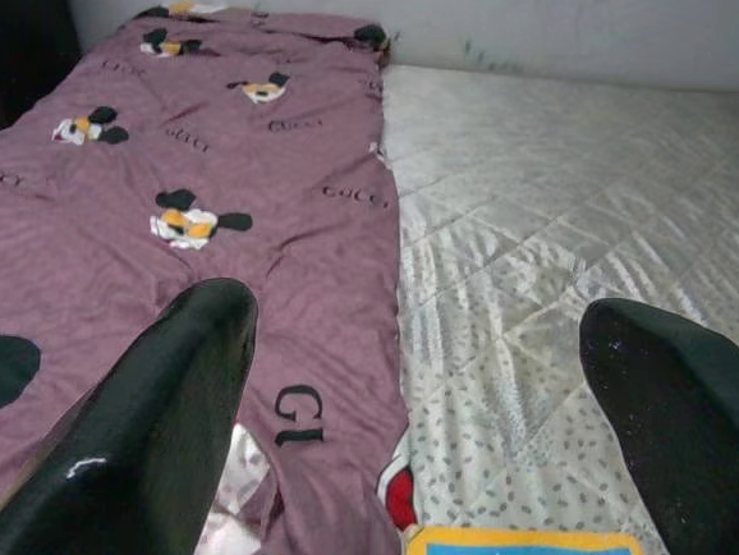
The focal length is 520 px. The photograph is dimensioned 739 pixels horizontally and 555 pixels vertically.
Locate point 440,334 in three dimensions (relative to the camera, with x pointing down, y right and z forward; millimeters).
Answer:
(64, 80, 585)

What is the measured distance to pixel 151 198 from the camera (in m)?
0.719

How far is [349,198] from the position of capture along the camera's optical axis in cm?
75.1

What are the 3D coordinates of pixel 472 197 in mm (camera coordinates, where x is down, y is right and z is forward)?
(-130, 165, 831)

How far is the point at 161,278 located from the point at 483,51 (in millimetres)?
1106

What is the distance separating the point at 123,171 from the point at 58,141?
15.9 centimetres

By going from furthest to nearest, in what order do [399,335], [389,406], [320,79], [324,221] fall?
[320,79] → [324,221] → [399,335] → [389,406]

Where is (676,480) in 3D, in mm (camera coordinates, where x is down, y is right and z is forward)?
(29, 43, 72)

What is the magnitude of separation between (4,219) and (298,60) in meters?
0.706

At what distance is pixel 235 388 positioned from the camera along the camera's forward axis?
9.5cm

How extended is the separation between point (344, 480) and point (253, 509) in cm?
7.7

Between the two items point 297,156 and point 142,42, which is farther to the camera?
point 142,42

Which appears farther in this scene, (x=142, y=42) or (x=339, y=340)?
(x=142, y=42)

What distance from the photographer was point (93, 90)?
3.165 ft

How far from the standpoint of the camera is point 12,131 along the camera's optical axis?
0.850 m

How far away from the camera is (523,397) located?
0.522 metres

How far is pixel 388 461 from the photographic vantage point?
42.9 cm

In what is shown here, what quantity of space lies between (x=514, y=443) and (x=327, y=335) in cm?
20.8

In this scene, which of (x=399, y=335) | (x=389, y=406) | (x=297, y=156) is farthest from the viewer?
(x=297, y=156)

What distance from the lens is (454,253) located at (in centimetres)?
70.7

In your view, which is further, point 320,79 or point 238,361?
point 320,79

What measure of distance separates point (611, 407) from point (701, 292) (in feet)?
2.361

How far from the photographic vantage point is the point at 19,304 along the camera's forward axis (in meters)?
0.551
